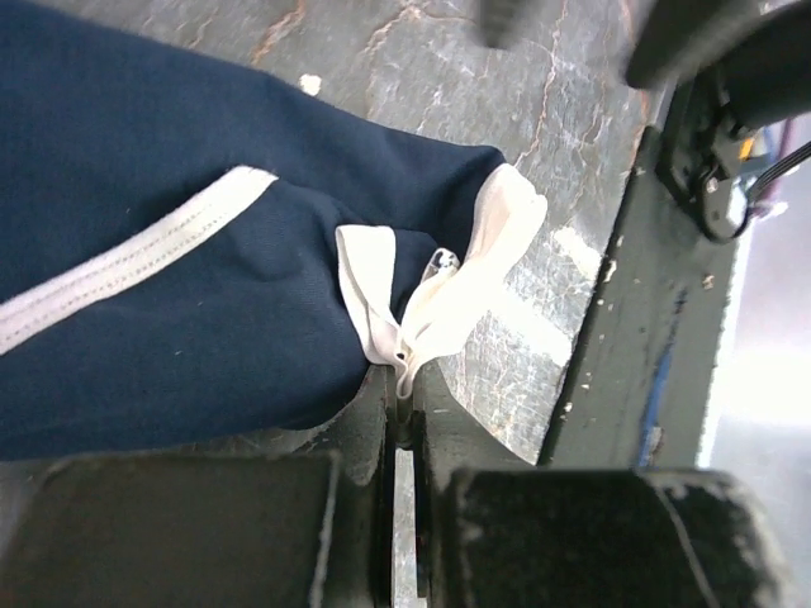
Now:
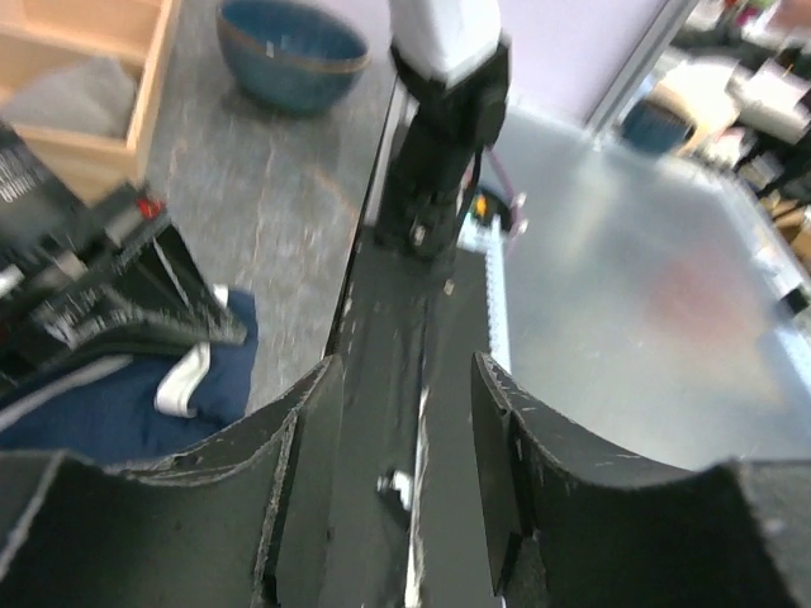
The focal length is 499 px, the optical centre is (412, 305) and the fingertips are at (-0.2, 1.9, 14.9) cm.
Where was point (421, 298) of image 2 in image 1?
[678, 285]
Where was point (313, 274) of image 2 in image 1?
[591, 193]
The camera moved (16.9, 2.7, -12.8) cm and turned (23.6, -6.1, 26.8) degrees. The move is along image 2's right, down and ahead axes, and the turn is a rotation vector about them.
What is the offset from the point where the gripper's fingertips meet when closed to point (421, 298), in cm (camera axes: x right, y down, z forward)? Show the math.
In image 1: (678, 285)
Lens distortion: small
Without the rotation = (678, 285) rotated by (-23.6, 6.1, -26.8) degrees = (762, 350)
Disparity in x = 762 − 421 = 341 px
Pixels from centre = 762 − 412 = 350 px
Depth = (focal length × move right − pixels from centre × move ahead) ÷ disparity = (499 × 16.9 − 350 × (-12.8)) ÷ 341 = (8433.1 − (-4480)) ÷ 341 = 12913.1 ÷ 341 = 37.9 cm
Right of the camera = (x − centre x) × depth ÷ focal length = (421 − 412) × 37.9 ÷ 499 = 0.7 cm
Down from the camera = (y − centre y) × depth ÷ focal length = (298 − 305) × 37.9 ÷ 499 = -0.5 cm
Offset = (right, down, depth) − fingertips = (0.7, -0.5, 37.9) − (-0.2, 1.9, 14.9) = (0.9, -2.4, 23.0) cm
Would closing now pinch that exact spot? no
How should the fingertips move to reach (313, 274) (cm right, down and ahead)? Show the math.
In image 1: (591, 193)
Lens distortion: small
Without the rotation = (591, 193) rotated by (-23.6, 6.1, -26.8) degrees = (620, 312)
Disparity in x = 620 − 313 = 307 px
Pixels from centre = 620 − 412 = 208 px
Depth = (focal length × move right − pixels from centre × move ahead) ÷ disparity = (499 × 16.9 − 208 × (-12.8)) ÷ 307 = (8433.1 − (-2662.4)) ÷ 307 = 11095.5 ÷ 307 = 36.1 cm
Right of the camera = (x − centre x) × depth ÷ focal length = (313 − 412) × 36.1 ÷ 499 = -7.2 cm
Down from the camera = (y − centre y) × depth ÷ focal length = (274 − 305) × 36.1 ÷ 499 = -2.2 cm
Offset = (right, down, depth) − fingertips = (-7.2, -2.2, 36.1) − (-0.2, 1.9, 14.9) = (-7.0, -4.1, 21.2) cm
Would closing now pinch that exact spot? no
